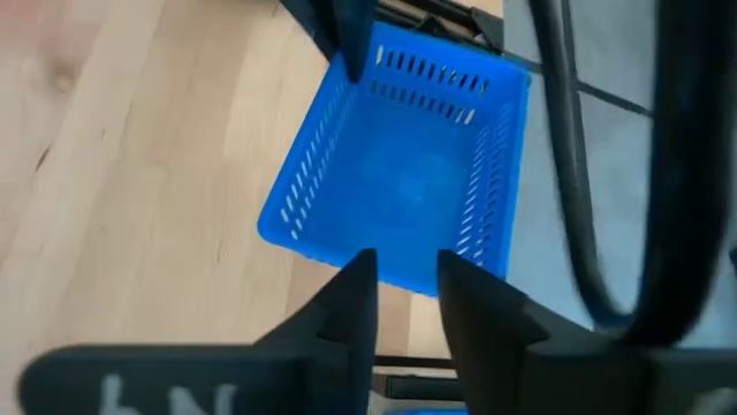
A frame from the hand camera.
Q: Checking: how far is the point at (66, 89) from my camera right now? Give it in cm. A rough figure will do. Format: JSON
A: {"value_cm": 36}
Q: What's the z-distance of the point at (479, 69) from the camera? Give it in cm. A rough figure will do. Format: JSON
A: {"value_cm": 26}
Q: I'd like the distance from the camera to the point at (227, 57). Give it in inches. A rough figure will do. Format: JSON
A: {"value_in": 17}
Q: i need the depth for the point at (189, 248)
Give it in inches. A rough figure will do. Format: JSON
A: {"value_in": 14}
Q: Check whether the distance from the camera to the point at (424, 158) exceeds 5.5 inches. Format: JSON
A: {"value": true}
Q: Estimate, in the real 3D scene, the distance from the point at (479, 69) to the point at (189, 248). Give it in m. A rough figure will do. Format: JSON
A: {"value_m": 0.31}
